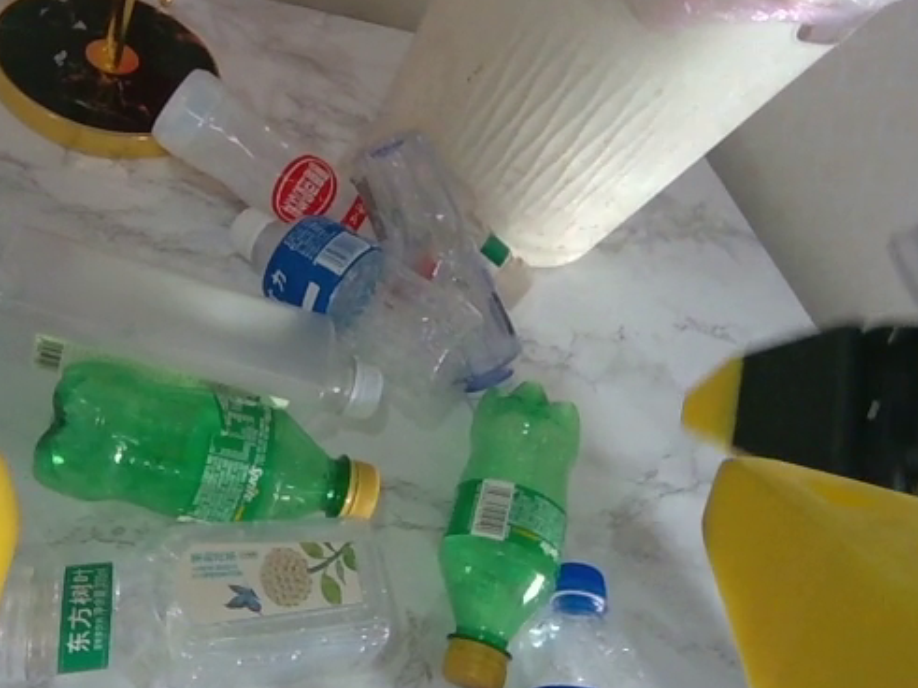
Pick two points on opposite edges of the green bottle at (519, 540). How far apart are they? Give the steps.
Physical size ~ 5.6 cm
Opposite edges: (449, 525), (559, 550)
Size in pixels = sqrt((559 - 449)**2 + (550 - 525)**2) = 113 px
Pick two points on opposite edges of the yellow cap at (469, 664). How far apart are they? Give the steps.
Physical size ~ 2.9 cm
Opposite edges: (446, 658), (505, 675)
Size in pixels = sqrt((505 - 446)**2 + (675 - 658)**2) = 61 px
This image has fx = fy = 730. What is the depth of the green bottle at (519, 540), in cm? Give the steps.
Distance from the camera = focal length * physical size / size in pixels = 730 * 5.6 / 113 = 36.2 cm
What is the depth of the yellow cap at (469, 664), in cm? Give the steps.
Distance from the camera = focal length * physical size / size in pixels = 730 * 2.9 / 61 = 34.7 cm
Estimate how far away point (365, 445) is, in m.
0.426
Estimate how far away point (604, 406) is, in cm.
52.5
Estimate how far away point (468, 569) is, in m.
0.368
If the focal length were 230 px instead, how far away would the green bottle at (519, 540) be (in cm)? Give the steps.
Distance from the camera = focal length * physical size / size in pixels = 230 * 5.6 / 113 = 11.4 cm
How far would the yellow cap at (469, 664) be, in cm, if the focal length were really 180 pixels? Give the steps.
Distance from the camera = focal length * physical size / size in pixels = 180 * 2.9 / 61 = 8.6 cm
